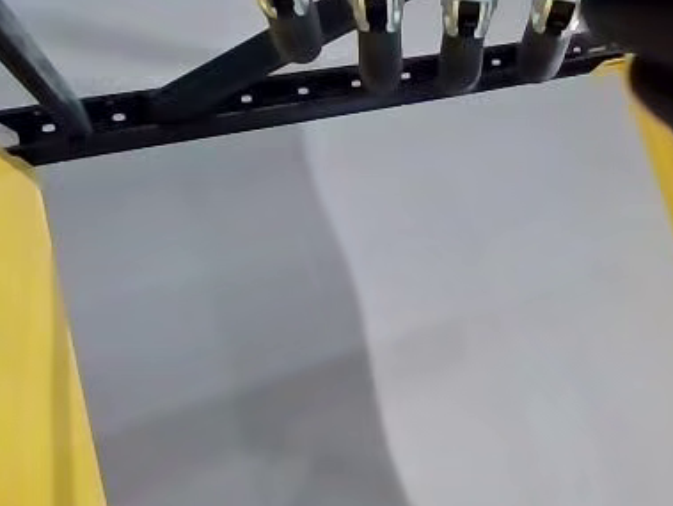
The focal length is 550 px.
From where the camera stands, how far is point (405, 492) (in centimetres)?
73.7

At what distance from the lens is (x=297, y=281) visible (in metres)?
0.77

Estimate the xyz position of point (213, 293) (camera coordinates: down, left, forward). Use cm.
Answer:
(5.3, 15.7, 75.8)

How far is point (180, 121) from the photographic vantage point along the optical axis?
0.55 meters

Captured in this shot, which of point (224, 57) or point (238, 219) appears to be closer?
point (224, 57)

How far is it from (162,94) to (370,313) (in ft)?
1.29

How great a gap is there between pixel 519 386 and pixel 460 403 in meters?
0.10

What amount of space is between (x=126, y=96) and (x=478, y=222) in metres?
0.51

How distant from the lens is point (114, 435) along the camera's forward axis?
28.26 inches

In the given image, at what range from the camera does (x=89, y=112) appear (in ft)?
1.78

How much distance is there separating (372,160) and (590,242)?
0.38 metres

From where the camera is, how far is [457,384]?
775 millimetres

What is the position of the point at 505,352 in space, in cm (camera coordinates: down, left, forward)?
(14.8, -24.9, 79.4)

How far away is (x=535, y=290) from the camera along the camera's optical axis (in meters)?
0.82

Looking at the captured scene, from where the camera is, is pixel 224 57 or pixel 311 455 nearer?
pixel 224 57

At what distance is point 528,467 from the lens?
0.77 m

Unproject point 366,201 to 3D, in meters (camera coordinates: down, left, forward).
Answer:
(-0.075, -0.045, 0.804)

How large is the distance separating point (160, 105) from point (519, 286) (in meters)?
0.56

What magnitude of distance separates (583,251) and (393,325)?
345 mm

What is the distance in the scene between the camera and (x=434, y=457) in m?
0.75
